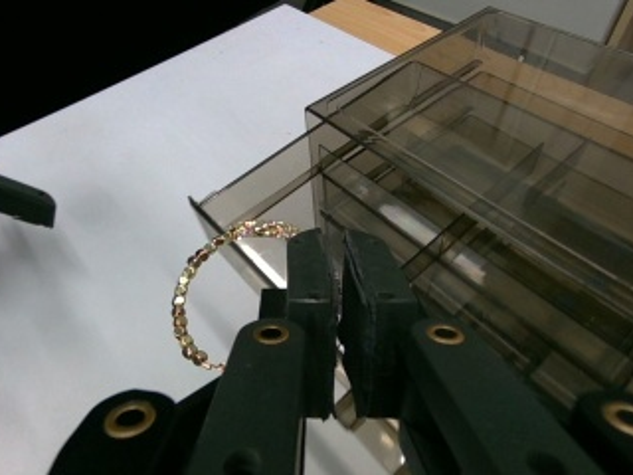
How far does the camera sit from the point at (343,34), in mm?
About 444 millimetres.
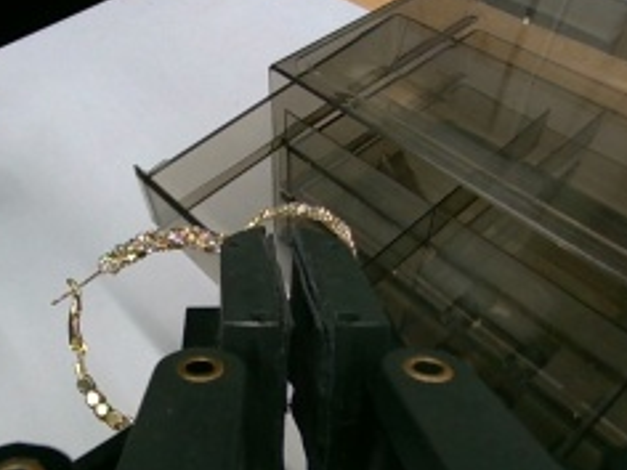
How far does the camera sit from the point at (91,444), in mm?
About 229 millimetres.
